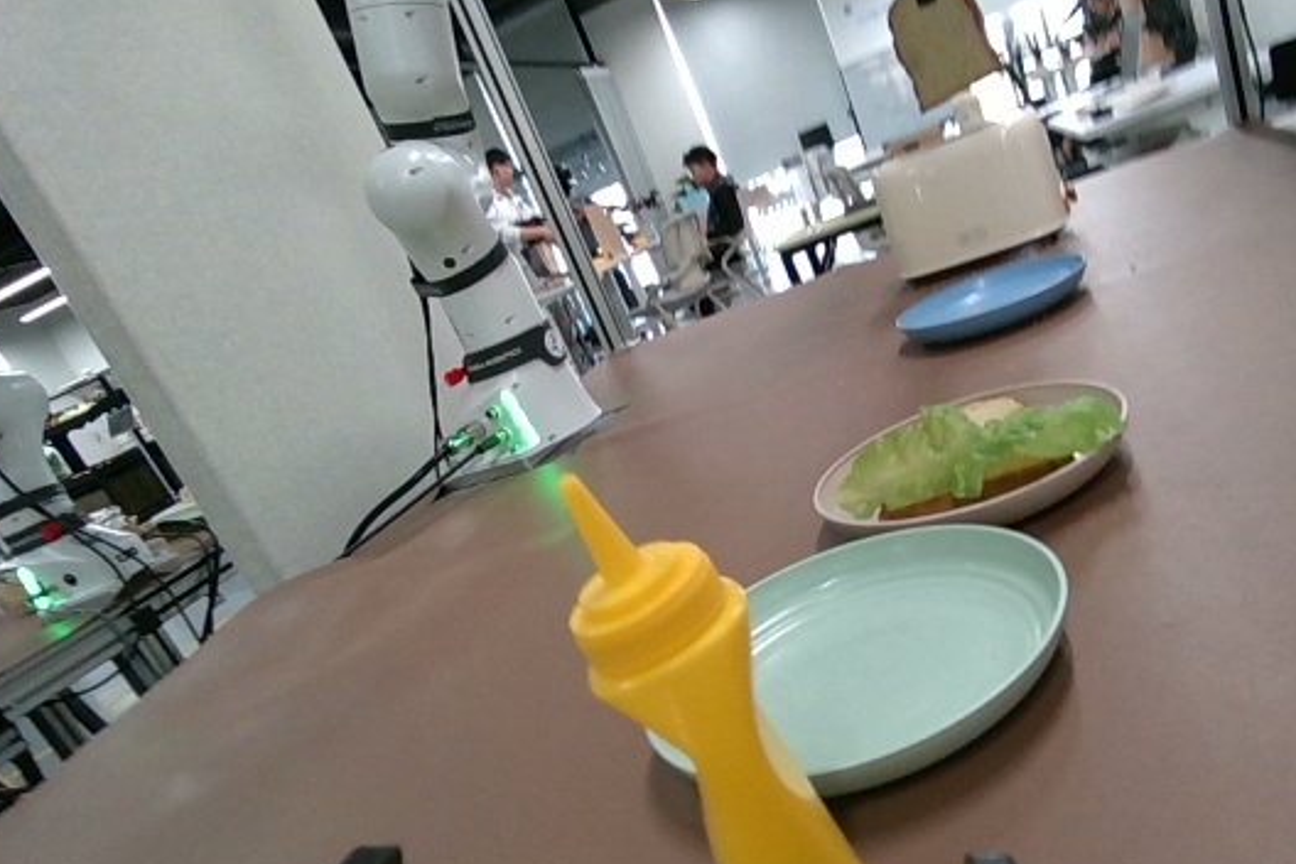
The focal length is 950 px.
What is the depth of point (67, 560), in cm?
155.1
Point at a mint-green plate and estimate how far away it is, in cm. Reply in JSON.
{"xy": [904, 639], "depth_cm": 44.8}
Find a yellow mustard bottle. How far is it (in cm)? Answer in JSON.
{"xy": [659, 622], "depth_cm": 22.1}
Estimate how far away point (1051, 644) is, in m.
0.363
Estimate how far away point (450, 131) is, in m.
1.154
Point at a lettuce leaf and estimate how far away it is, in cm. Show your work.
Location: (936, 455)
Opposite edges: (850, 471), (1120, 422)
Size in the image = sqrt((1120 - 850)^2 + (471 - 422)^2) = 274 px
True size ≈ 15.5 cm
Distance from the camera = focal length * true size / size in the image = 950 * 15.5 / 274 = 53.7 cm
